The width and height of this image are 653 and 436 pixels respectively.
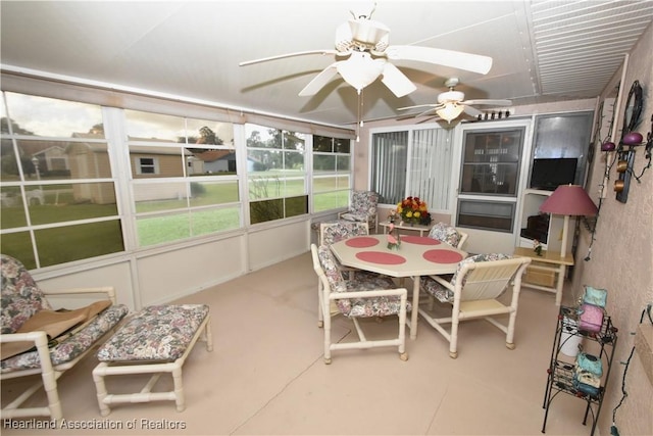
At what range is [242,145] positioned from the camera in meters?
3.64

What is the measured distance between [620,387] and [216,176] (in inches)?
152

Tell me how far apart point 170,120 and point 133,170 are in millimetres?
700

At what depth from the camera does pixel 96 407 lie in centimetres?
170

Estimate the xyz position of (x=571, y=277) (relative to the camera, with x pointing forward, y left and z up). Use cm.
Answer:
(338, -307, -74)

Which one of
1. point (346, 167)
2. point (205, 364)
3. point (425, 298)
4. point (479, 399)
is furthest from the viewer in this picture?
point (346, 167)

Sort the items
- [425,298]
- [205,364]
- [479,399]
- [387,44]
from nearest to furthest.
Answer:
[387,44]
[479,399]
[205,364]
[425,298]

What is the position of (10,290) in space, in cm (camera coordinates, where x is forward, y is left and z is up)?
(180, 210, -48)

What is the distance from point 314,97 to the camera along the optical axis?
3.26 m

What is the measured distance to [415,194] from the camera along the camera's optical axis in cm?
504

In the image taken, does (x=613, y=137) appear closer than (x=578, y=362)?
No

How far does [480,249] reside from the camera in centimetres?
446

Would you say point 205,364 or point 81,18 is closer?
point 81,18

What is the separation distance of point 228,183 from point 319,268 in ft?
7.27

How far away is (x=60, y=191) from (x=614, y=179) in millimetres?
4569

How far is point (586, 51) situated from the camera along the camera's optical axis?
6.56 feet

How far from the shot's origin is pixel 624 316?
1430 millimetres

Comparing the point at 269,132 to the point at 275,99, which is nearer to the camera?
the point at 275,99

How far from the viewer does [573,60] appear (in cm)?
217

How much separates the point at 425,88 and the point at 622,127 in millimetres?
1599

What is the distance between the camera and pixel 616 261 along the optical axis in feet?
5.62

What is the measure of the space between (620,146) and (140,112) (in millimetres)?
4110

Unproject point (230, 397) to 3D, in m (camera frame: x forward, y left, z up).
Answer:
(1.77, 0.63, -1.18)
